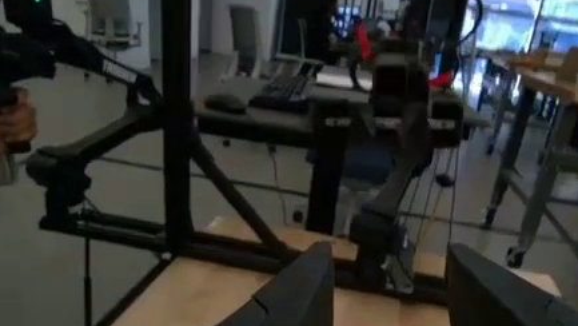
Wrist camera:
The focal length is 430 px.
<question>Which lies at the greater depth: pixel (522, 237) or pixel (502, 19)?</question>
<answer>Pixel (502, 19).</answer>
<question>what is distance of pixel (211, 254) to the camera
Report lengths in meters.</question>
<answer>0.83 metres.</answer>
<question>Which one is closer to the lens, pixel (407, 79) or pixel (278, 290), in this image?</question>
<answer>Pixel (278, 290).</answer>
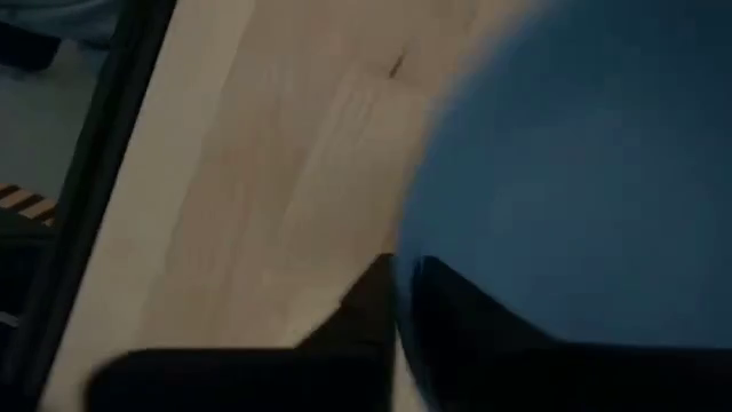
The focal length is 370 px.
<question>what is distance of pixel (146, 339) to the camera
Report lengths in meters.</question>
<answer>0.17 metres.</answer>
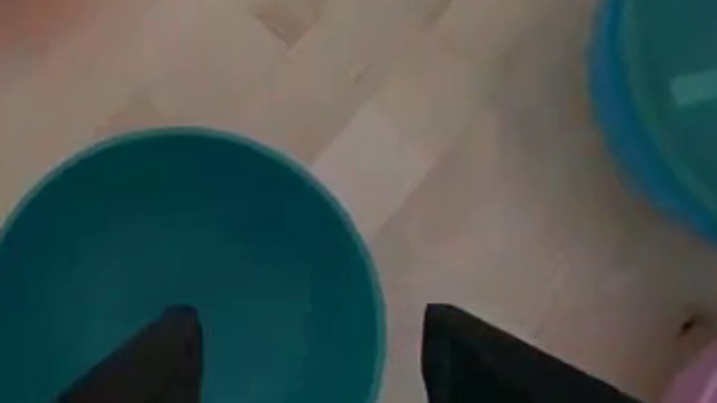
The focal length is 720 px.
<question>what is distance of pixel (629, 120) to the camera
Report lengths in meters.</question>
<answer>0.28 metres.</answer>
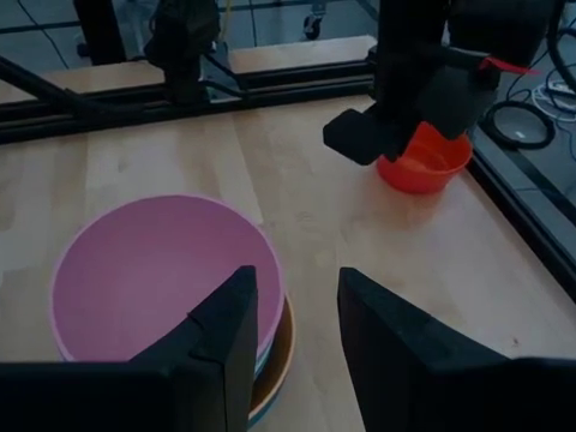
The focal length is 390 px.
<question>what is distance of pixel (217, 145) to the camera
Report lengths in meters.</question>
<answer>0.57 metres.</answer>
